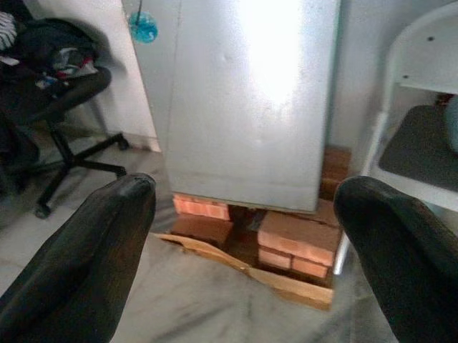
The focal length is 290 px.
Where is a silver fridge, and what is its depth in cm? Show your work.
Position in the image: (243, 99)
Opposite edges: (144, 86), (326, 106)
Span in the image = √((326 − 144)² + (106 − 86)²) = 183 px
Real span ≈ 45.9 cm
Depth = focal length × real span / span in the image = 290 × 45.9 / 183 = 72.7 cm
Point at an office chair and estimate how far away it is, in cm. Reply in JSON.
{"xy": [53, 92], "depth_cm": 102.2}
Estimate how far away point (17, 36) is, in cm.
104.5
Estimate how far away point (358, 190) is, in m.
0.090
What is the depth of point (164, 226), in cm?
111.7
